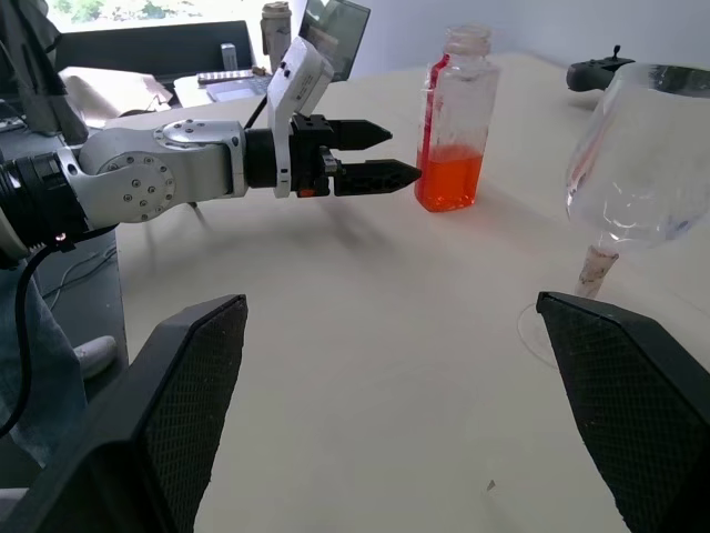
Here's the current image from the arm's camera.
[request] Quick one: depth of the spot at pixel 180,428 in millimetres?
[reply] 66 millimeters from the camera.
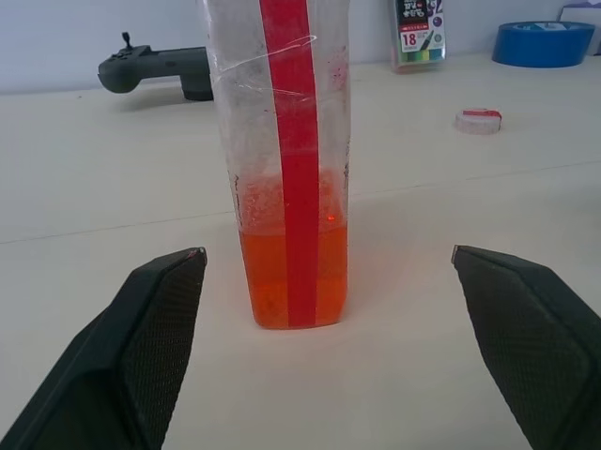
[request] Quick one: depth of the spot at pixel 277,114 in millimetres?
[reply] 116 millimeters from the camera.
